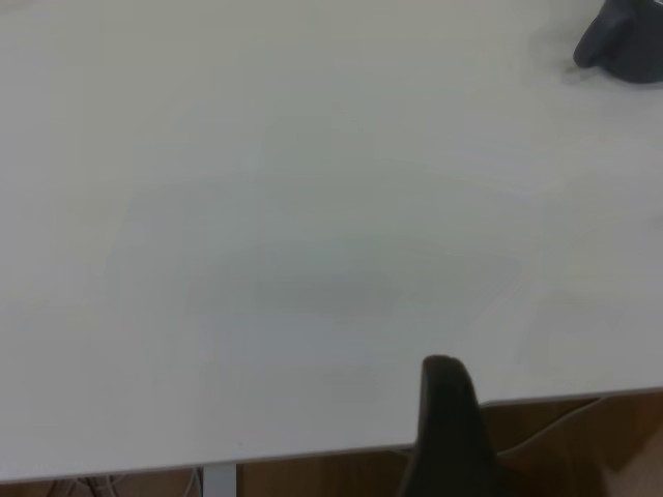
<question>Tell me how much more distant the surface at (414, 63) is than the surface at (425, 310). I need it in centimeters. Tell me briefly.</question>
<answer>Just about 9.8 centimetres.</answer>
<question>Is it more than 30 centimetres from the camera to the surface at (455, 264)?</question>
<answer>Yes</answer>
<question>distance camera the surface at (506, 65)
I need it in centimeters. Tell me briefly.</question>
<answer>59.7 centimetres from the camera.</answer>
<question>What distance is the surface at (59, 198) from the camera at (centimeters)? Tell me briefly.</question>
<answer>The surface at (59, 198) sits about 54.8 centimetres away.</answer>
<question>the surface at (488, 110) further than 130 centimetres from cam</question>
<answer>No</answer>
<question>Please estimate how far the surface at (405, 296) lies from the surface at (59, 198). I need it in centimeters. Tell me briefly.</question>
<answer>The distance is about 30.6 centimetres.</answer>
